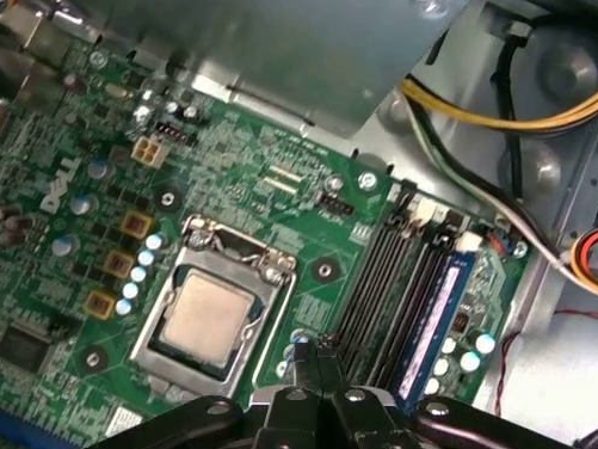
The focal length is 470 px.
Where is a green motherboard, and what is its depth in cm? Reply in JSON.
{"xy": [96, 176], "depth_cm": 20.1}
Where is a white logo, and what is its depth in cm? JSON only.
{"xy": [51, 203], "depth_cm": 20.7}
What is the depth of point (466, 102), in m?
0.225
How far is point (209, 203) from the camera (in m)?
0.209
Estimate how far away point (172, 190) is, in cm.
20.9
